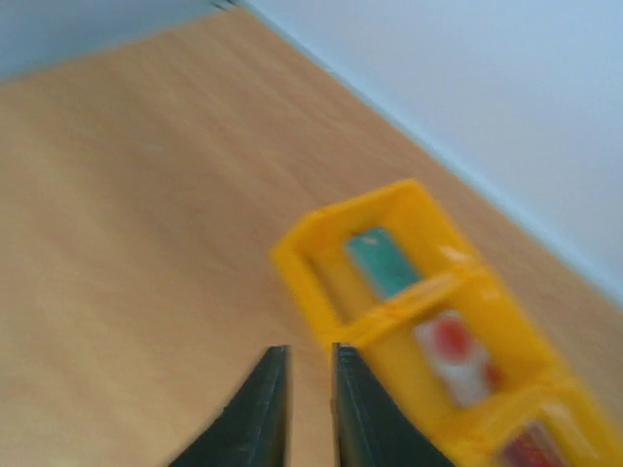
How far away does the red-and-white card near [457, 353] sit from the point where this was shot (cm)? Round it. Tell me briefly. Roughly 39 centimeters from the viewpoint.
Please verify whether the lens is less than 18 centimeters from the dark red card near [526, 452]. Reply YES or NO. NO
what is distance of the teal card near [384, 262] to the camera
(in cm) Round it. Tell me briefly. Around 44 centimeters.
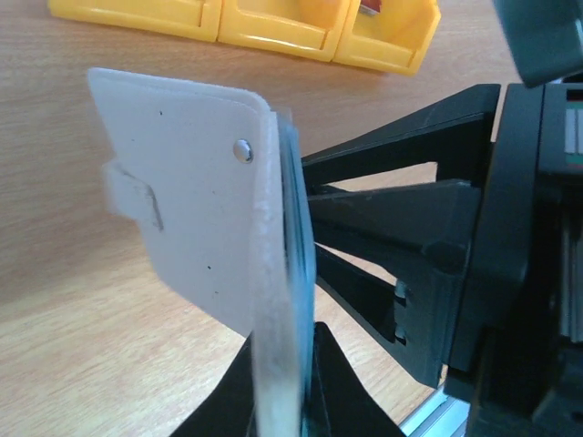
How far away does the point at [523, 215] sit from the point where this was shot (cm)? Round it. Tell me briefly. Roughly 7 centimeters from the viewpoint.
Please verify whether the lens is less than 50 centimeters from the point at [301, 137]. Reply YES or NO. YES
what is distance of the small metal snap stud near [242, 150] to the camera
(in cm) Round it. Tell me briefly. Around 9 centimeters.
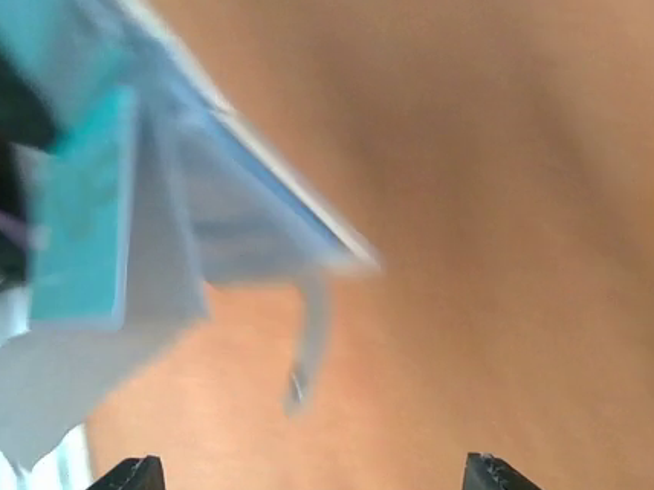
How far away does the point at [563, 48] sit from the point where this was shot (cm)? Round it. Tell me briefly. Roughly 42 centimeters from the viewpoint.
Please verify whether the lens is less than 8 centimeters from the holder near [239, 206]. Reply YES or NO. NO
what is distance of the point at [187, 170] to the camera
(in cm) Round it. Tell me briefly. Around 16 centimeters.
